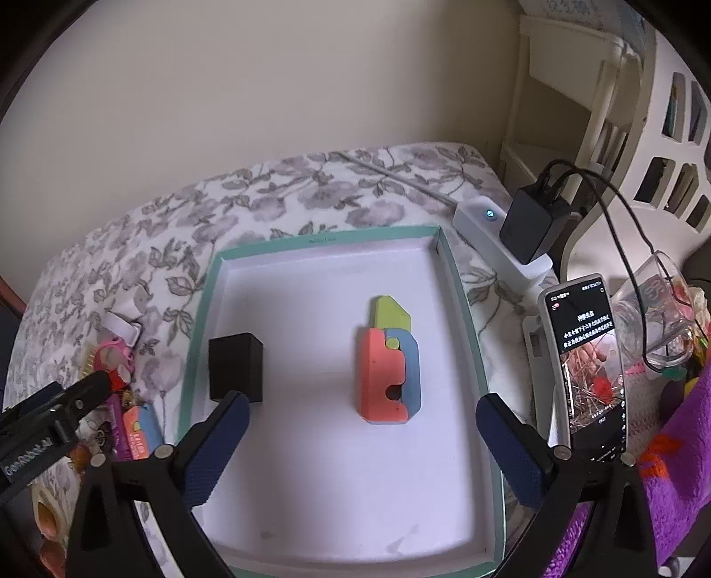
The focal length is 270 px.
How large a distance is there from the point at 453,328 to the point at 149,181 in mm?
592

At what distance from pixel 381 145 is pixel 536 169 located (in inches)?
10.70

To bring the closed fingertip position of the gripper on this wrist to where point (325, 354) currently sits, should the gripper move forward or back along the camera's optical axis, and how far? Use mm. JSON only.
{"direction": "forward", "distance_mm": 90}

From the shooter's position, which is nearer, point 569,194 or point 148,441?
point 148,441

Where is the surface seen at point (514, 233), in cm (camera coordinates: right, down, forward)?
(13.7, -7.1, 20.9)

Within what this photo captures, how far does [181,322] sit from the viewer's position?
25.0 centimetres

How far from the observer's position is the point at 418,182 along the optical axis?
0.33 m

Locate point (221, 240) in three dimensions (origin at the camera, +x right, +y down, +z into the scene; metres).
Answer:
(-0.175, -0.092, 0.304)

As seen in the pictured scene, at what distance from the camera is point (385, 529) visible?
0.15 meters

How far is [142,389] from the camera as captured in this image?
213 mm

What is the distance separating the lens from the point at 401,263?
25.9 centimetres

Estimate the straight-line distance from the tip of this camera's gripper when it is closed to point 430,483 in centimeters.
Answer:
10.3

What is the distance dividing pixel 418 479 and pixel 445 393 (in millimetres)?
68

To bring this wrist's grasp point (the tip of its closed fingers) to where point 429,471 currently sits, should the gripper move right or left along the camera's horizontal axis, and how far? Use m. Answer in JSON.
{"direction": "right", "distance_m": 0.048}

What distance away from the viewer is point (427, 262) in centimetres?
25.8

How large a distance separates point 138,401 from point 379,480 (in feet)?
0.83

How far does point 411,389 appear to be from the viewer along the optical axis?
184 mm

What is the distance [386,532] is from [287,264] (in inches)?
10.06

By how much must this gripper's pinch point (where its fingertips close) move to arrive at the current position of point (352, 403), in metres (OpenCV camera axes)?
(-0.007, 0.031, 0.068)

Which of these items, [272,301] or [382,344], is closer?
[382,344]

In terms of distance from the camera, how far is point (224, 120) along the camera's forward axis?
327mm

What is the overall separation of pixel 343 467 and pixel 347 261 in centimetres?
18.4

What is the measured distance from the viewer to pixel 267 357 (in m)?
0.22

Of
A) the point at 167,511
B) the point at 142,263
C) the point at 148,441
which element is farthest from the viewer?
the point at 142,263

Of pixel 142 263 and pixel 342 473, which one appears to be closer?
pixel 342 473

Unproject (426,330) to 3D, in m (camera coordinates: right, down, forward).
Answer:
(0.054, 0.014, 0.223)

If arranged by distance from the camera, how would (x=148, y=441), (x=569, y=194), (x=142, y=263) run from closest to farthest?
(x=148, y=441), (x=569, y=194), (x=142, y=263)
